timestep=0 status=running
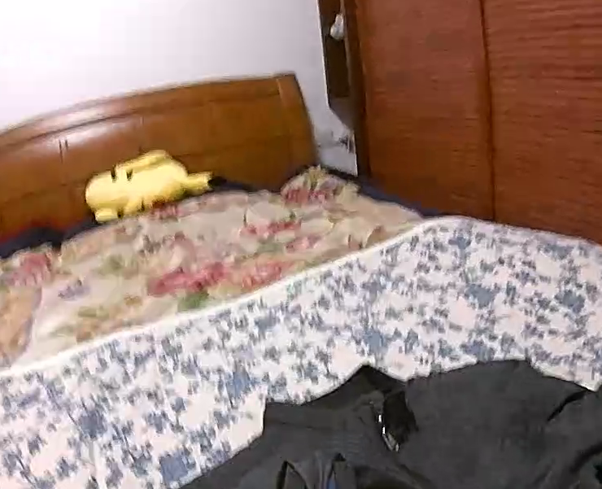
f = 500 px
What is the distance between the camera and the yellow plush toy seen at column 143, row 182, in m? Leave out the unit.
1.822

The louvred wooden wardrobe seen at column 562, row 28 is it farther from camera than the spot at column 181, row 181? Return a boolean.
False

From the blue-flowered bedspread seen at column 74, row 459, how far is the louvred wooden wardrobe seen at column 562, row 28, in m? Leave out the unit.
1.282

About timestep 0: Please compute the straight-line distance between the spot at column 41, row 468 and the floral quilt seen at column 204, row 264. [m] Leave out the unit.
0.790

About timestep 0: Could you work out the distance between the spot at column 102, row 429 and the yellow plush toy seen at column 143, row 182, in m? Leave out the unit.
1.362

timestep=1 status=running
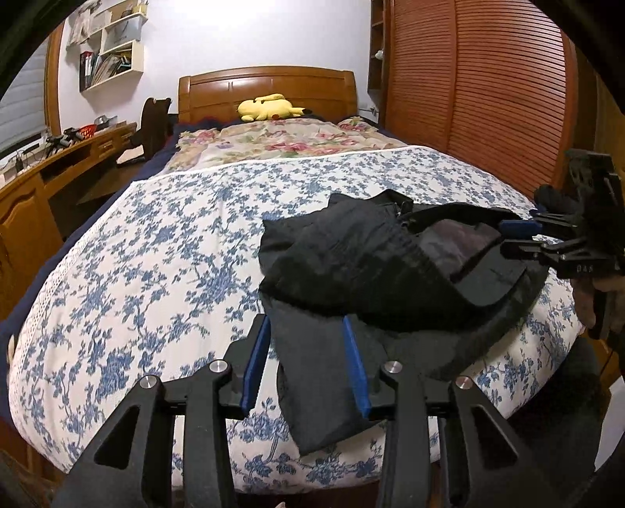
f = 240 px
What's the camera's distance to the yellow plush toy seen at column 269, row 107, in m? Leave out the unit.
1.457

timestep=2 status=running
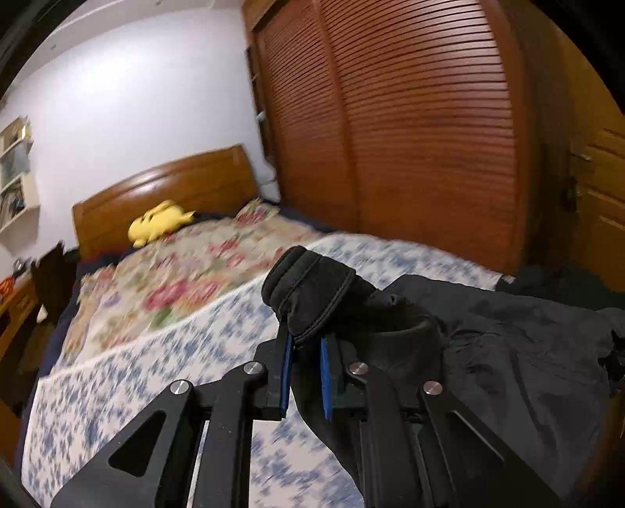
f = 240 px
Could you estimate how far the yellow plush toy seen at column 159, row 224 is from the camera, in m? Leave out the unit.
1.332

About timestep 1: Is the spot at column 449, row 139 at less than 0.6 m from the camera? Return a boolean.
False

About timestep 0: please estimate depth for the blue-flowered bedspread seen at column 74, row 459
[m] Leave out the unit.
0.529

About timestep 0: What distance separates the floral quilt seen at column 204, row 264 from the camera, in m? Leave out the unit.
1.271

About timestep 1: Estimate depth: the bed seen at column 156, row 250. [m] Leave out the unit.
0.357

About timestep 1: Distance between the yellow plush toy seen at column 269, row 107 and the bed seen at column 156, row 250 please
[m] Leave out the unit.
1.556

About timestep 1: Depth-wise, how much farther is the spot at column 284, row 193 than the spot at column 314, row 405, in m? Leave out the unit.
0.397

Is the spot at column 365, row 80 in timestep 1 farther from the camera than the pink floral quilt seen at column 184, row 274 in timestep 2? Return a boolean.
True

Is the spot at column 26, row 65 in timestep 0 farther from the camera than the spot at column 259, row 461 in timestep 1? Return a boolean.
True

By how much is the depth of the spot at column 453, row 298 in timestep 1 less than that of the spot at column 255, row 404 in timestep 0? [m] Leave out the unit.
0.456

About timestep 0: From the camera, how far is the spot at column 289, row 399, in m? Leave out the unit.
0.621

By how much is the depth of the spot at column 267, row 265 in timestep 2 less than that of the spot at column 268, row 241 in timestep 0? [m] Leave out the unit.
0.576

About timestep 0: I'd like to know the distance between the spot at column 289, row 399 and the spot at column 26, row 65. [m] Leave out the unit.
1.789

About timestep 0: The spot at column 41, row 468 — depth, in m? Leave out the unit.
0.514

